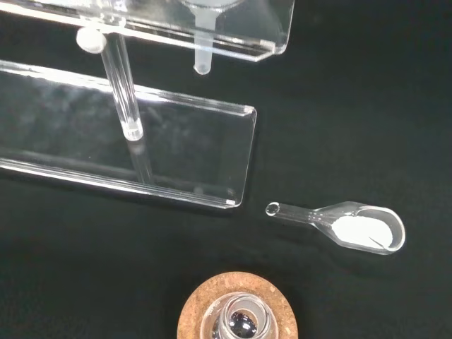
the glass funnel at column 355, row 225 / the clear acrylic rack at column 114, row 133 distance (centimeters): 21.0
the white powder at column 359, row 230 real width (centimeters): 2.2
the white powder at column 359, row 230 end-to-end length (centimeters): 4.6
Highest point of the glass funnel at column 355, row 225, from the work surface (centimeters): 1.5
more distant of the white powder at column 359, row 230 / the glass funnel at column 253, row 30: white powder
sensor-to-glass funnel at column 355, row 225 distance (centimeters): 33.8
